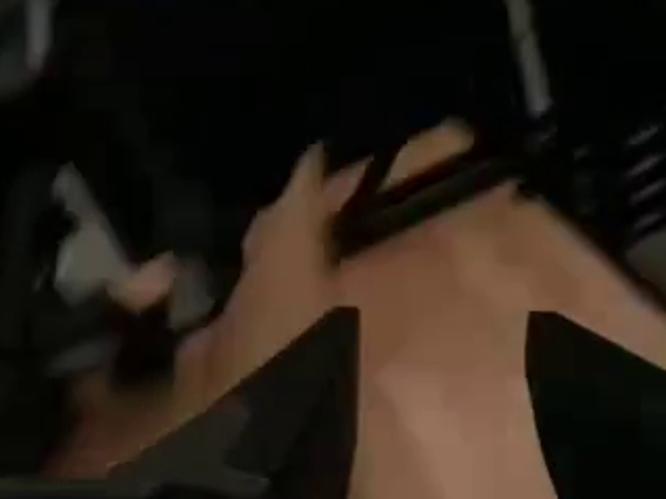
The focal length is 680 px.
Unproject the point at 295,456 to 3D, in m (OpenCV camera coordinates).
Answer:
(-0.003, 0.019, 0.064)

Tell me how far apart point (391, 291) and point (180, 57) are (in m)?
0.39

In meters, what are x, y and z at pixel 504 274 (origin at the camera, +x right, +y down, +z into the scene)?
(0.186, 0.027, 0.725)

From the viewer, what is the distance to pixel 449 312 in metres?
0.71

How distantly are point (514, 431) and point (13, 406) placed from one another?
0.40 metres

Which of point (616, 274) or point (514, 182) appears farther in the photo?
point (514, 182)

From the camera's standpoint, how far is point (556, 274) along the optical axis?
69.6cm

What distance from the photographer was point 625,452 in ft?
0.24

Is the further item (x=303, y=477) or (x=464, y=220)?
(x=464, y=220)

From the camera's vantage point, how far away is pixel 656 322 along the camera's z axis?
60.6 cm

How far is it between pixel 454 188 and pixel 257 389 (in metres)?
0.80

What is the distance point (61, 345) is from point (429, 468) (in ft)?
1.16

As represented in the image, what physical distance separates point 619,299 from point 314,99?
466 mm

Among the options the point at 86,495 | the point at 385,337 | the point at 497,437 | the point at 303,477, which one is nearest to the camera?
the point at 86,495

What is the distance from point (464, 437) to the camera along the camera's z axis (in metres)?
0.59

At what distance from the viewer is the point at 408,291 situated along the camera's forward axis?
0.76 meters

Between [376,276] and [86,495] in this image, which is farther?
[376,276]

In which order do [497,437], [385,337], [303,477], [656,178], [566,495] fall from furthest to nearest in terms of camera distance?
1. [656,178]
2. [385,337]
3. [497,437]
4. [566,495]
5. [303,477]

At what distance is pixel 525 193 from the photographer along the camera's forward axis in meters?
0.82

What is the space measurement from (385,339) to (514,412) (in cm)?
17.1

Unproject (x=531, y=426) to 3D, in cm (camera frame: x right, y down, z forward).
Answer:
(17.0, 15.1, 57.2)

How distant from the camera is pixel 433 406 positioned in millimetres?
627

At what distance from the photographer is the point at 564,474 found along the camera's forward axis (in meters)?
0.09
